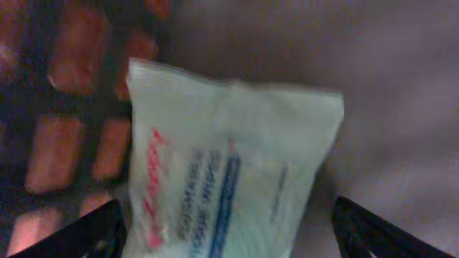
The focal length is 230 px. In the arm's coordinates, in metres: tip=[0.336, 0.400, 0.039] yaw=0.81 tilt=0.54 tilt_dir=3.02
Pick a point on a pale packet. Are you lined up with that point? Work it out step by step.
Pale packet: pixel (229, 165)
Where the gripper would land: (227, 211)
Error right in the image ~ 0.005 m
Error up in the image ~ 0.022 m
Image right, in the arm's axes = (cos(yaw), sin(yaw)) = (cos(0.81), sin(0.81)) = (0.689, 0.724)
Image up, in the arm's axes = (-sin(yaw), cos(yaw)) = (-0.724, 0.689)
Move = error right * image right + error up * image up = 0.005 * (0.689, 0.724) + 0.022 * (-0.724, 0.689) = (-0.012, 0.019) m
Goal = tip + move = (0.336, 0.400) + (-0.012, 0.019) = (0.324, 0.419) m
Distance to move = sqrt((-0.012)**2 + 0.019**2) = 0.022 m
Lined up (within 0.02 m)? 0.022 >= 0.02, so no
